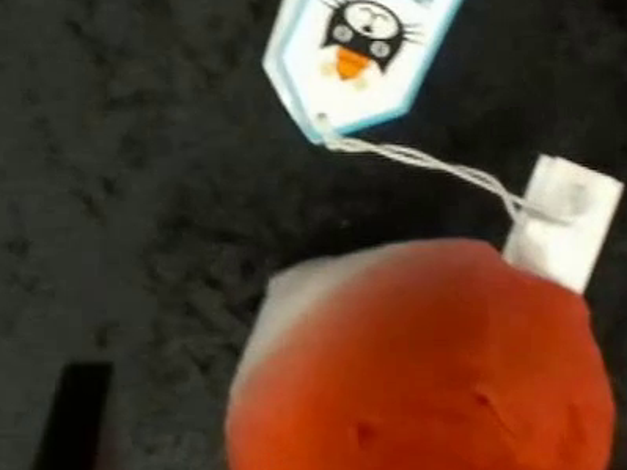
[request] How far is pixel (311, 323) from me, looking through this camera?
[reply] About 23.7 centimetres
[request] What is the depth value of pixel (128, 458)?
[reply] About 30.4 centimetres
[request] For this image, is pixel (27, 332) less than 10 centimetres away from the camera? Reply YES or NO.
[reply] NO
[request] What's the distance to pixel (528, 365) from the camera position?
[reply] About 21.9 centimetres
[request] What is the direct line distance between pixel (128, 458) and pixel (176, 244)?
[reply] About 6.3 centimetres
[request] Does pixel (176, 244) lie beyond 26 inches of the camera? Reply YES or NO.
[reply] NO
